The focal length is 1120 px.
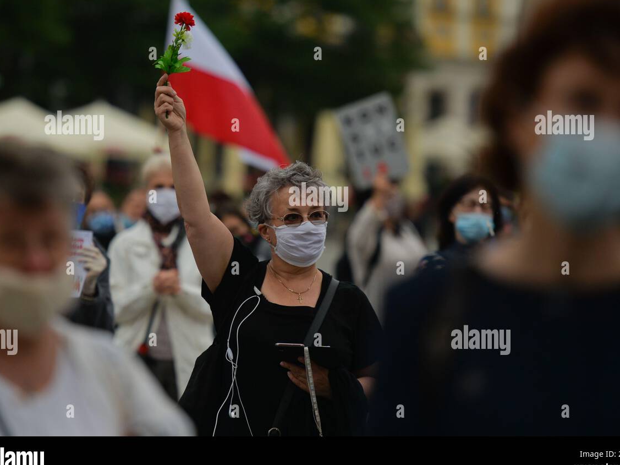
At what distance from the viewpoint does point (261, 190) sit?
463cm

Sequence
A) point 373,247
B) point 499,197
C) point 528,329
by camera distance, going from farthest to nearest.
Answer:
point 373,247, point 499,197, point 528,329

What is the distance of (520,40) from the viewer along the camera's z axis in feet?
6.56

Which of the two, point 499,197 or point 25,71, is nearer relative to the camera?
point 499,197

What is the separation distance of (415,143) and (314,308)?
47.5 m

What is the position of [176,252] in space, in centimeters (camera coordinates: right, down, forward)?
(-78, 12, 653)

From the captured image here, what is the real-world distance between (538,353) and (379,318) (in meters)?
2.74

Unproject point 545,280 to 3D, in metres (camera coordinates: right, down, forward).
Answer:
(0.41, 0.08, 1.94)

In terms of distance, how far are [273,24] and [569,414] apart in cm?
3619

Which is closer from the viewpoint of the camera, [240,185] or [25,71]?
[25,71]

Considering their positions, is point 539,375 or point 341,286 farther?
point 341,286

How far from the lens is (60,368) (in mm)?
2149

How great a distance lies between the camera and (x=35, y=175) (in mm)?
2122

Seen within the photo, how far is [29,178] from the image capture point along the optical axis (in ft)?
6.94

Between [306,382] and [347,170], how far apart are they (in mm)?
38412

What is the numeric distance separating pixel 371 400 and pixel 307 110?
36.7 metres

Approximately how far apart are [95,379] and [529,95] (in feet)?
3.23

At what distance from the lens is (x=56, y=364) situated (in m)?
2.14

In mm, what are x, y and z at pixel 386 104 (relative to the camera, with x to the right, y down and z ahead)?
(765, -1277, 11156)

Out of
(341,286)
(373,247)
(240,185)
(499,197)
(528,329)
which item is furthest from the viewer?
(240,185)

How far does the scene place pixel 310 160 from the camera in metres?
44.3

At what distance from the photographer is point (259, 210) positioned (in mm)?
4677

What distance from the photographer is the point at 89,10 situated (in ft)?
113
